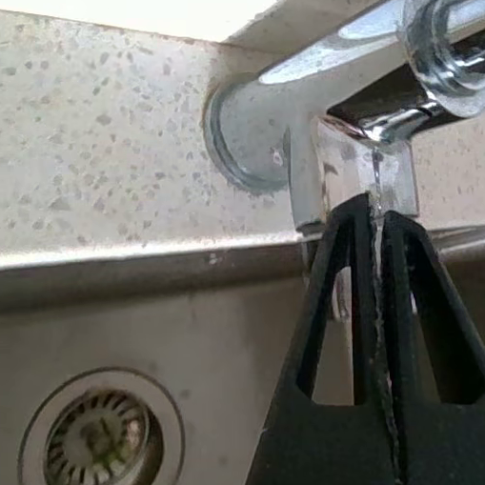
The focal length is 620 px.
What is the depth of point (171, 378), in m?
0.476
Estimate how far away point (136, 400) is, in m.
0.459
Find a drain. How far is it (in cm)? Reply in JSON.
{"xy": [100, 464], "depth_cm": 43.5}
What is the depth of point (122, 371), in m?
0.452
